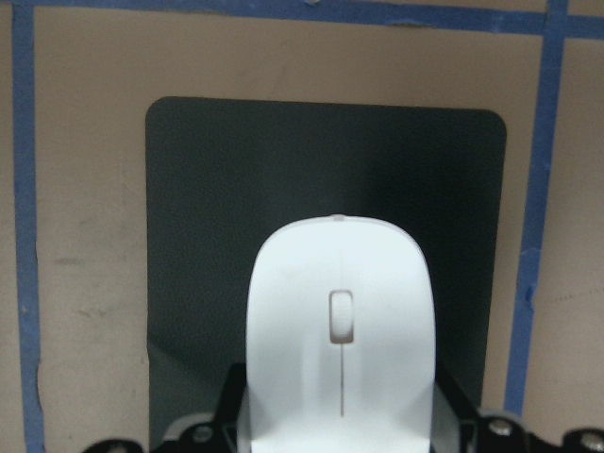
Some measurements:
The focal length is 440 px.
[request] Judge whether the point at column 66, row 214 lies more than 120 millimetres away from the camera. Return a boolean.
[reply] True
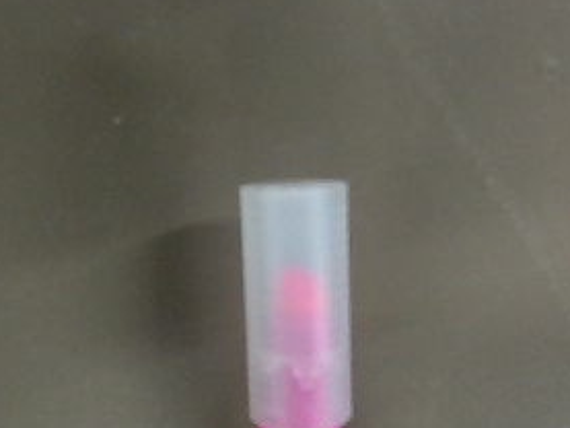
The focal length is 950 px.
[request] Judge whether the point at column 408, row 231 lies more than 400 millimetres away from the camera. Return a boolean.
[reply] False
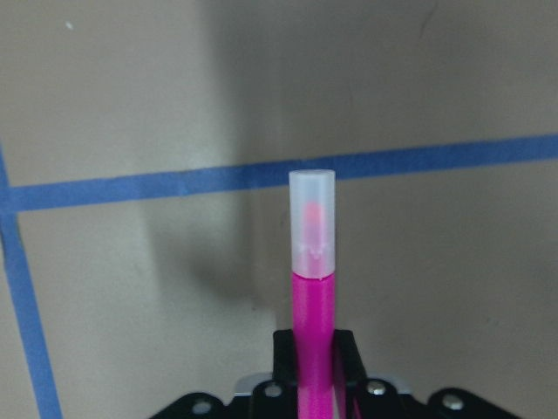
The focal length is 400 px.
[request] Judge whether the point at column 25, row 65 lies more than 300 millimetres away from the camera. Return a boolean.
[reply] False
